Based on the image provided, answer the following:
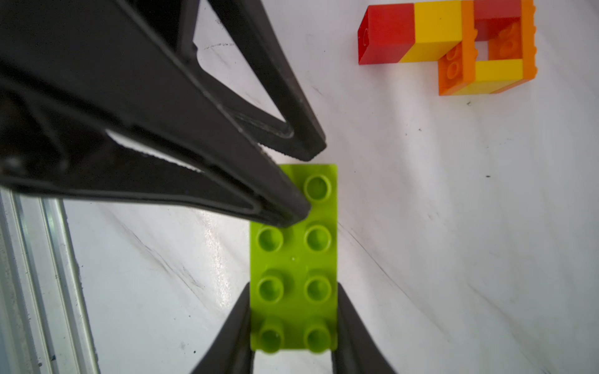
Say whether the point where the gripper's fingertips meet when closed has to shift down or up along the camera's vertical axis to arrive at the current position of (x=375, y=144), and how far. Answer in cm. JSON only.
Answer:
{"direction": "up", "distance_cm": 8.3}

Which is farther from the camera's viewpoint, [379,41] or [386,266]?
[386,266]

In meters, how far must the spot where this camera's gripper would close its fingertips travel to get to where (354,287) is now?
0.14

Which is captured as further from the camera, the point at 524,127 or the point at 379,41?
the point at 524,127

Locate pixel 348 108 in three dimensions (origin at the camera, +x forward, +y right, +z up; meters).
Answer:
(0.207, 0.056, 0.065)

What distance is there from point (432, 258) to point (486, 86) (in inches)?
6.06

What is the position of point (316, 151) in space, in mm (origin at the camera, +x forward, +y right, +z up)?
(86, 10, 11)

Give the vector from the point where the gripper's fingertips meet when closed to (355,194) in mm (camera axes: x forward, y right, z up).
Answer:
(112, 62, 37)

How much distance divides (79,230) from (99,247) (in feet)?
0.09

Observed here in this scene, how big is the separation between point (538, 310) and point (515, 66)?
0.696ft

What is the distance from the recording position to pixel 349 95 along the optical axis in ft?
0.68

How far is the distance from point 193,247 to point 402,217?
0.21 metres

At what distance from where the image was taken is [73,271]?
0.22 meters

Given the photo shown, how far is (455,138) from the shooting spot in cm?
20.4

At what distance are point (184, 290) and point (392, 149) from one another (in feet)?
0.81

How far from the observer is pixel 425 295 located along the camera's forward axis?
0.670ft

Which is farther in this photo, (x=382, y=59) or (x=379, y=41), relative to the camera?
(x=382, y=59)

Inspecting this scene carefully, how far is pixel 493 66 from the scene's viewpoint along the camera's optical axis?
0.17 m

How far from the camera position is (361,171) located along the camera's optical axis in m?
0.21

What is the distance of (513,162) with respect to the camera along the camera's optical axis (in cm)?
20.2

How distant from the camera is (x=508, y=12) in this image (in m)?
0.17

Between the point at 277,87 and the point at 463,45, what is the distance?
19.8cm

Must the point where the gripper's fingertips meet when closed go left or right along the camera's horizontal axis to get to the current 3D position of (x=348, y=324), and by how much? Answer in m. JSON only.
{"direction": "right", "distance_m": 0.017}

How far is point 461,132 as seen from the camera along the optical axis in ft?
0.67

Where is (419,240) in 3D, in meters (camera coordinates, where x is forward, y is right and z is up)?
(0.205, 0.124, -0.056)
